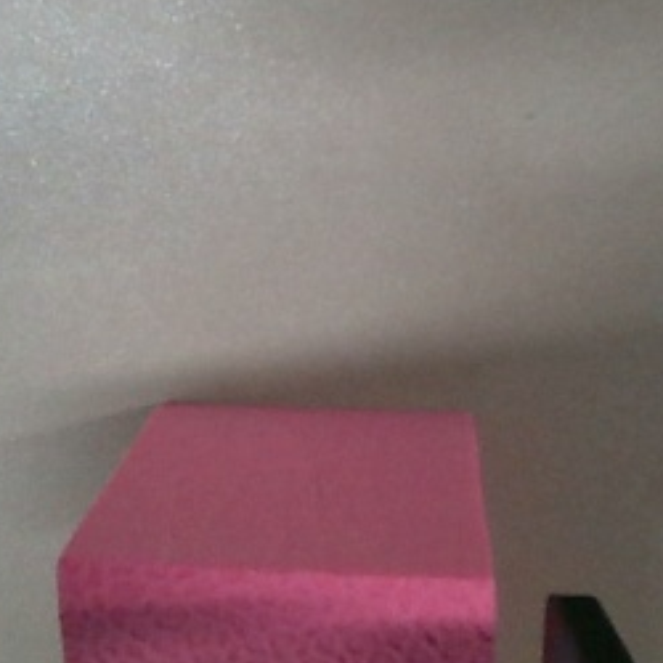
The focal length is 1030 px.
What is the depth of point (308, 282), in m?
0.187
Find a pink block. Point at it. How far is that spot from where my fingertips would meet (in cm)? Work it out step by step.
Where the fingertips would meet: at (243, 646), depth ≈ 16.4 cm
Pink block: at (279, 571), depth ≈ 13.8 cm
Forward = object depth - fingertip depth = 13.8 - 16.4 = -2.6 cm
Right of the fingertips ≈ 0.7 cm
Down from the fingertips ≈ -2.0 cm
Distance = sqrt(forward^2 + right^2 + down^2) = sqrt((-2.6)^2 + 0.7^2 + (-2.0)^2) = 3.4 cm
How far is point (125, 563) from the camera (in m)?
0.140
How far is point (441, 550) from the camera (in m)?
0.143
